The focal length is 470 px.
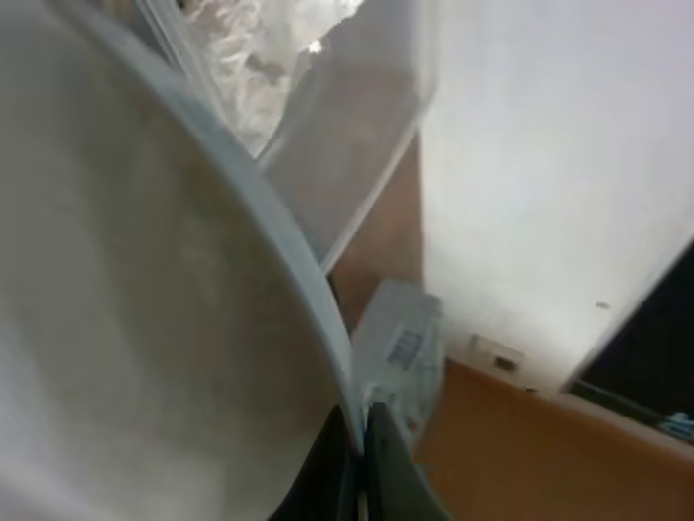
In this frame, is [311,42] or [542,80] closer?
[311,42]

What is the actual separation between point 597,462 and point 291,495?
4.160ft

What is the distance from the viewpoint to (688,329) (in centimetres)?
71.8

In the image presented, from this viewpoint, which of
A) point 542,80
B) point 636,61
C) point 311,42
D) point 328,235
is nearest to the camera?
point 328,235

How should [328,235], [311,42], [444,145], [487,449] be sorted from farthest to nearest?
[487,449]
[444,145]
[311,42]
[328,235]

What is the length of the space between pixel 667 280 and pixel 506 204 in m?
0.252

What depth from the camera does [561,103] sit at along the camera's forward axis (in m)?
0.516

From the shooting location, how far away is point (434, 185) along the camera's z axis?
0.749 metres

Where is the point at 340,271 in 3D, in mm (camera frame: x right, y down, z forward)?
(-7, 13, 580)

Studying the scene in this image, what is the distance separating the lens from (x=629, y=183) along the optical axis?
1.817ft

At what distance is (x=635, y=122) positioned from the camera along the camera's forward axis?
1.604 ft

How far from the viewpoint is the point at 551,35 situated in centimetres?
46.2

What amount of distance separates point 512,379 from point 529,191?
27.47 inches

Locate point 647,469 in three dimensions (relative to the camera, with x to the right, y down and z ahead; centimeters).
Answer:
(70.9, 49.4, 106.8)

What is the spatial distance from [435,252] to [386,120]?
59.3cm

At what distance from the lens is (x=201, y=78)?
22.9cm

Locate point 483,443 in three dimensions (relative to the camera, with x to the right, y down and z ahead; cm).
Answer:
(33.4, 44.7, 112.9)

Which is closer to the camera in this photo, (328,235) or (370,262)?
(328,235)

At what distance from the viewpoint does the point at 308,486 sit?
64 millimetres

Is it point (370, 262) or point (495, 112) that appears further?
point (370, 262)

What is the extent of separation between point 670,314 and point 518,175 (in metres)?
0.347

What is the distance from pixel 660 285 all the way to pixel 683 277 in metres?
0.042

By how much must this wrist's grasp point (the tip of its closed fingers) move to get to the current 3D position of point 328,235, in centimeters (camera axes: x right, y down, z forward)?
(-1.4, -5.0, 19.5)

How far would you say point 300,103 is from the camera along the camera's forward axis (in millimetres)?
367

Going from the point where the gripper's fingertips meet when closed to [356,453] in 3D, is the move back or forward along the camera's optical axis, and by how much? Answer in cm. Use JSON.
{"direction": "back", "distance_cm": 1.8}

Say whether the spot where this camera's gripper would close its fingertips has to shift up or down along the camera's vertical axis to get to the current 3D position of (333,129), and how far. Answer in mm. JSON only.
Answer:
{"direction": "up", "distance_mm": 133}

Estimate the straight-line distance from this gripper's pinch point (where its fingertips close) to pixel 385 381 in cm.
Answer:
60.0
